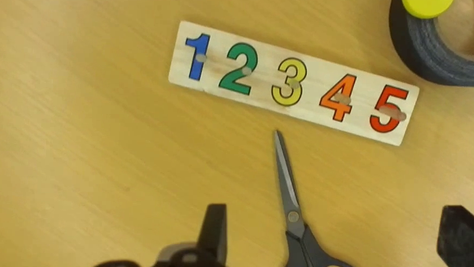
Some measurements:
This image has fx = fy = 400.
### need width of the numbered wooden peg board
Around 53 millimetres.

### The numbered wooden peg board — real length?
Around 215 millimetres.

